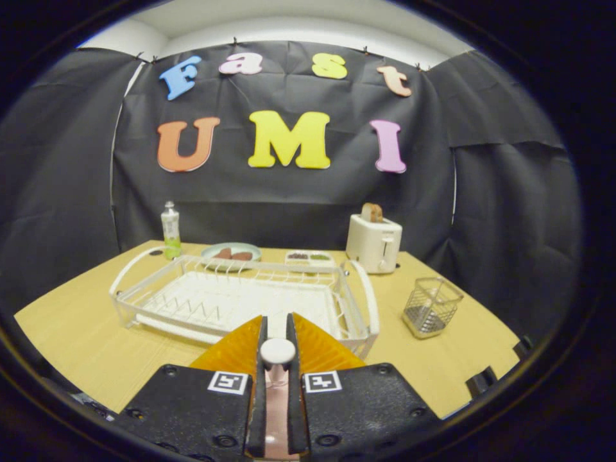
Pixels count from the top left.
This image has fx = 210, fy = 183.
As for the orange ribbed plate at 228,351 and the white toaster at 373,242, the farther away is the white toaster.
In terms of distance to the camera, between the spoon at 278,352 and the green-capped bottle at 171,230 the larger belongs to the green-capped bottle.
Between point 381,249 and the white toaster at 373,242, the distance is 33 mm.
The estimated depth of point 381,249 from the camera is 566 mm.
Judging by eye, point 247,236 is 837 mm from the camera.
